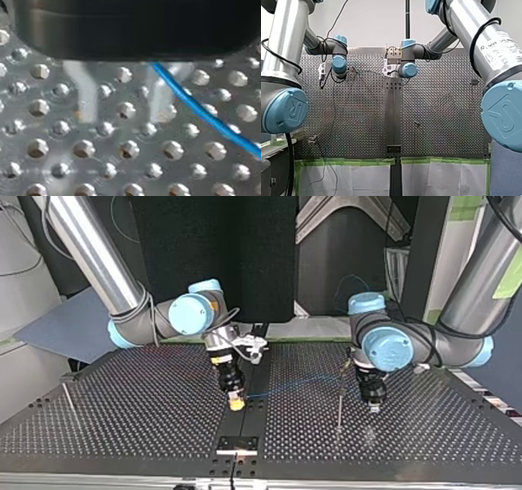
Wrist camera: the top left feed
Could you work out the distance between the surface at (x=23, y=51) and the surface at (x=130, y=154) in inches?
around 2.8 inches
Could you work out the distance between the surface at (x=100, y=181) and the surface at (x=231, y=195) in inches?
around 2.2 inches
Could you work out the distance between the surface at (x=165, y=125) and the surface at (x=111, y=82) in inches?
around 1.3 inches
camera to the surface at (x=23, y=51) distance pls
(Unit: inches)
around 7.9 inches
Distance from camera to the surface at (x=130, y=154): does it exceed 3 inches?
yes
the surface at (x=111, y=82) further than 3.6 inches from cam
yes
What distance separates the surface at (x=165, y=125) from the camera in inches?
around 7.7 inches
